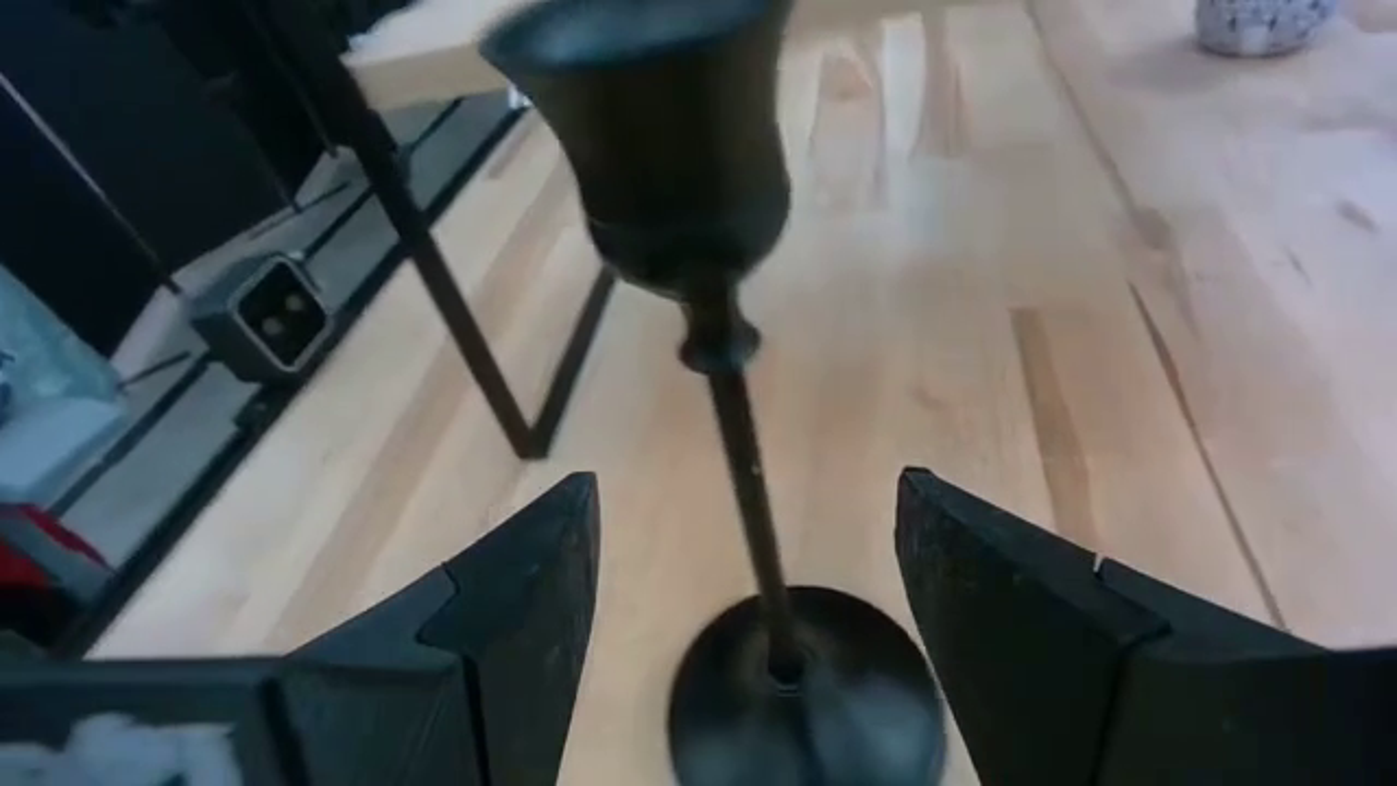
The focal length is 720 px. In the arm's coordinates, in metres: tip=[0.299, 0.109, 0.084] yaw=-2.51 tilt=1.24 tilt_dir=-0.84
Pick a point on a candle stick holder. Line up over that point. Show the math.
Candle stick holder: pixel (732, 328)
Spot straight below the gripper: (766, 516)
Offset right in the image ≈ 0.003 m
Offset up in the image ≈ 0.002 m
Image right, in the arm's axes = (cos(yaw), sin(yaw)) = (cos(-2.51), sin(-2.51)) = (-0.807, -0.590)
Image up, in the arm's axes = (-sin(yaw), cos(yaw)) = (0.590, -0.807)
Move = offset right × image right + offset up × image up = 0.003 × (-0.807, -0.590) + 0.002 × (0.590, -0.807) = (-0.001, -0.003) m
Goal = tip + move = (0.299, 0.109) + (-0.001, -0.003) = (0.298, 0.106) m
Distance to move = √((-0.001)² + (-0.003)²) = 0.003 m
Lined up before moving (within 0.02 m)? 0.003 < 0.02, so yes
